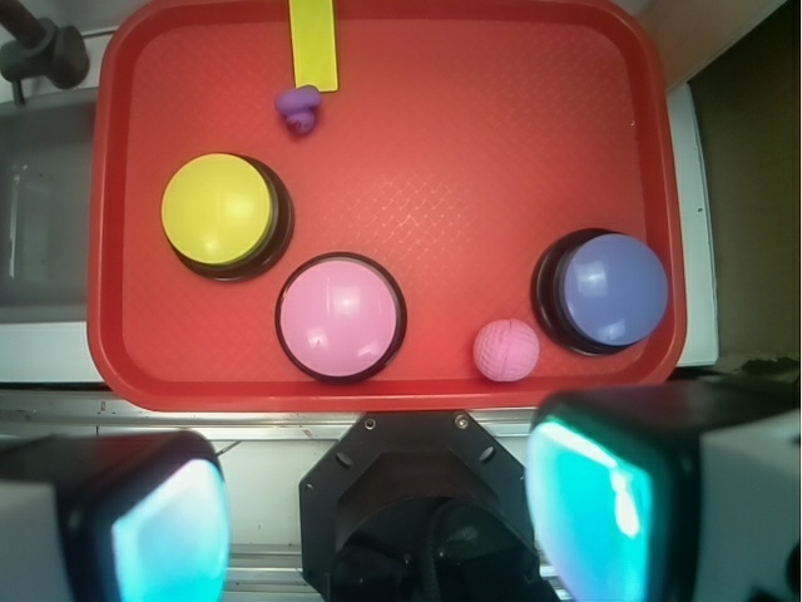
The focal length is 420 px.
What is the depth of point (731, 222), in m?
0.272
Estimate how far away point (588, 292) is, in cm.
24.8
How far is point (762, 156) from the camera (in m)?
0.241
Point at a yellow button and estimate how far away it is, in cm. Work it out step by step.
Position in the image: (218, 216)
Edges: (218, 154), (218, 265)
Apparent size = 265 − 154 = 111 px
Real size ≈ 6.7 cm
Depth = focal length × real size ÷ apparent size = 420 × 6.7 ÷ 111 = 25.4 cm
